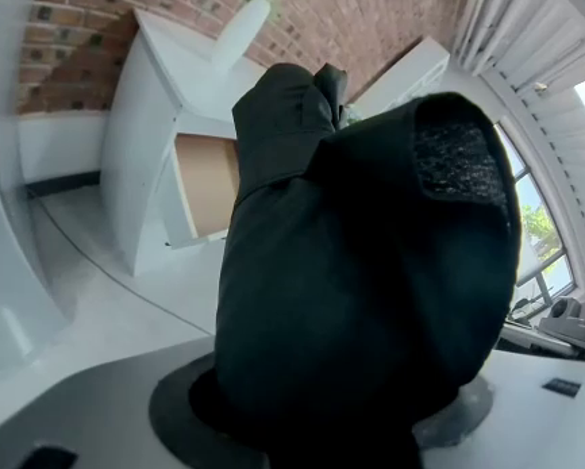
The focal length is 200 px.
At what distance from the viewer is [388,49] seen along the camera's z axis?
1.210 meters

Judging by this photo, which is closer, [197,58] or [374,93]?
[197,58]

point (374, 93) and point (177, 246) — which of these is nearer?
point (177, 246)

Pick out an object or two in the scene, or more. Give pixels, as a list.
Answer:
- umbrella (347, 280)

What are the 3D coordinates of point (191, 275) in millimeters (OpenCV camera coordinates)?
(-451, 179, 870)

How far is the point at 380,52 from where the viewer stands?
1207 mm

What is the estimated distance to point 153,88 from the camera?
34.2 centimetres

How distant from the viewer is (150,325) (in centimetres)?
66.4

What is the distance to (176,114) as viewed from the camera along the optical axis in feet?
1.051

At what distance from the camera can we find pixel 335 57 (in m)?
1.070

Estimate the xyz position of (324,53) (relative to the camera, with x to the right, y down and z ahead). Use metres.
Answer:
(0.164, -1.117, 0.994)

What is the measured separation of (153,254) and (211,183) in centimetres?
36.9

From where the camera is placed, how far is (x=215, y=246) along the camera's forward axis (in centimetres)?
103.3

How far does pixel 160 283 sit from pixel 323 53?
1.495 m

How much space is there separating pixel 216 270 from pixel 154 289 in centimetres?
29.7

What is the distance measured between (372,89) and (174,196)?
1.955 m

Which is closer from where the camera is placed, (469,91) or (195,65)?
(195,65)

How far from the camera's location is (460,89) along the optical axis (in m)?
1.894
